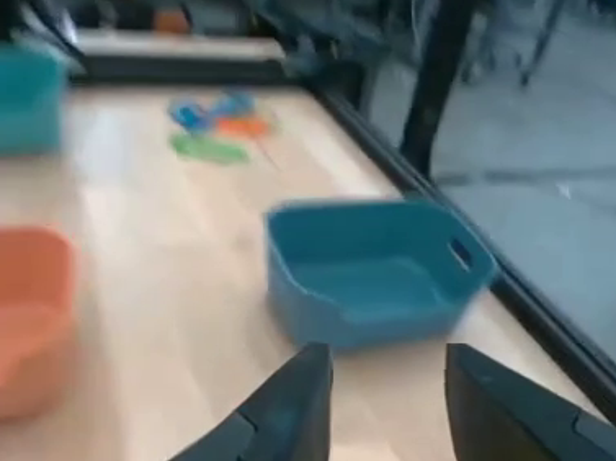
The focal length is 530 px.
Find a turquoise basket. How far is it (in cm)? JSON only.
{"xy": [383, 268], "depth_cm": 43.3}
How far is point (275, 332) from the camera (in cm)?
36.4
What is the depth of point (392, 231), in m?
0.43
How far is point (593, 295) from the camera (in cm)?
211.9
